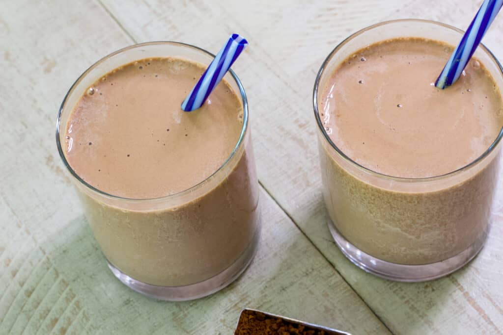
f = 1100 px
the blue striped straw at (214, 72) grip opening: 0.7 centimetres
the glass tumbler at (179, 220) width: 7.5 centimetres
true distance the glass tumbler at (179, 220) to the blue striped straw at (214, 72): 6.4 centimetres
width (the glass rim at (175, 194)): 8.1 centimetres
the blue striped straw at (214, 72) depth from viewpoint: 46.0 centimetres
the glass tumbler at (179, 220) observed depth: 46.1 centimetres
